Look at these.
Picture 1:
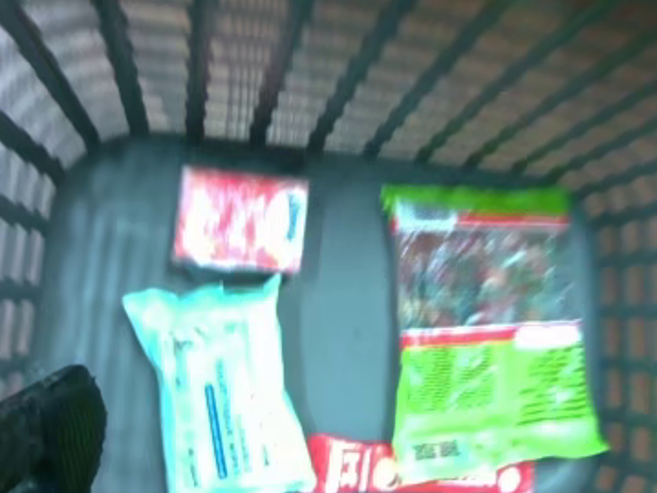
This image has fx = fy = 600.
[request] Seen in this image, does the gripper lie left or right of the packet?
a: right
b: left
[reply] a
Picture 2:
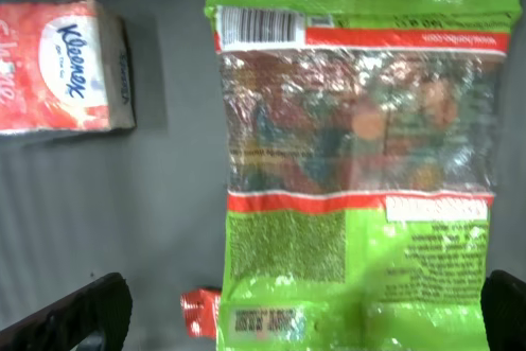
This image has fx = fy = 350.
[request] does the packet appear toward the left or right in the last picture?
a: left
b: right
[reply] a
